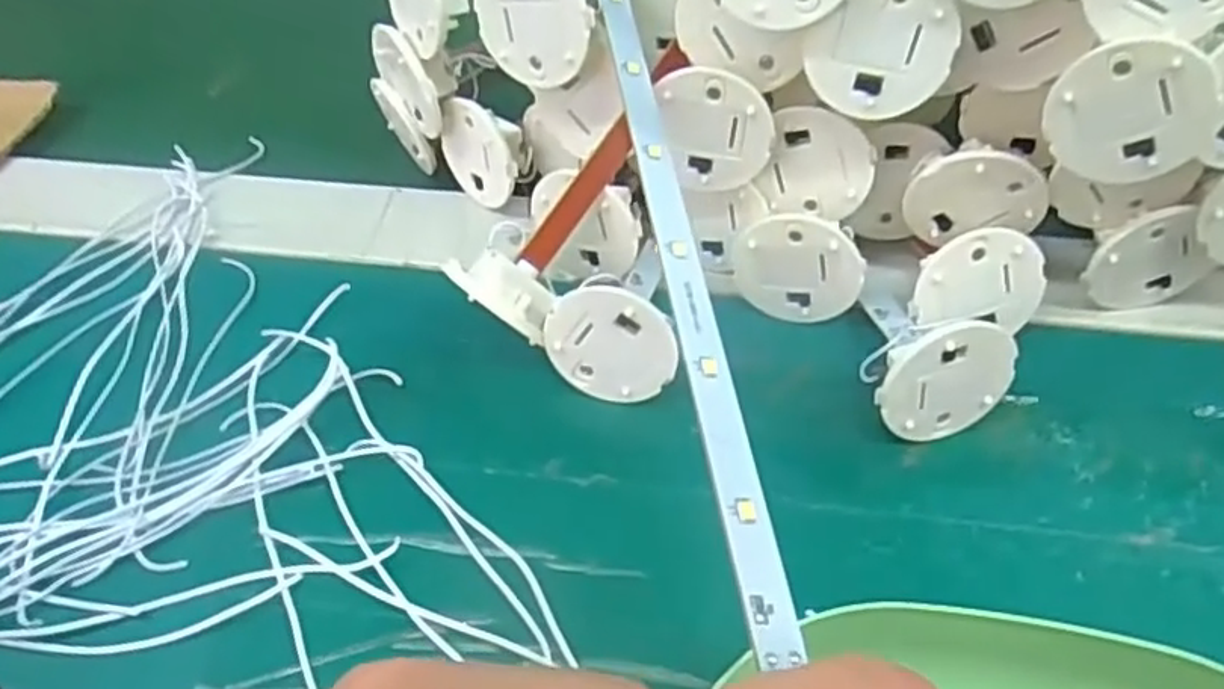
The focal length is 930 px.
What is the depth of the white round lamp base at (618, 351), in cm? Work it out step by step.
Edge pixels: (543, 343), (677, 343)
Real size ≈ 3.8 cm
Size in pixels = 677 - 543 = 134 px
Distance from the camera = focal length · real size / size in pixels = 930 · 3.8 / 134 = 26.4 cm
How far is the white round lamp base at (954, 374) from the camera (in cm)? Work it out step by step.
Edge pixels: (1000, 326), (893, 434)
Real size ≈ 4.1 cm
Size in pixels = √((1000 - 893)² + (434 - 326)²) = 152 px
Distance from the camera = focal length · real size / size in pixels = 930 · 4.1 / 152 = 25.1 cm
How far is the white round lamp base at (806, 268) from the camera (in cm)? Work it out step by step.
Edge pixels: (732, 268), (866, 268)
Real size ≈ 4.0 cm
Size in pixels = 866 - 732 = 134 px
Distance from the camera = focal length · real size / size in pixels = 930 · 4.0 / 134 = 27.8 cm
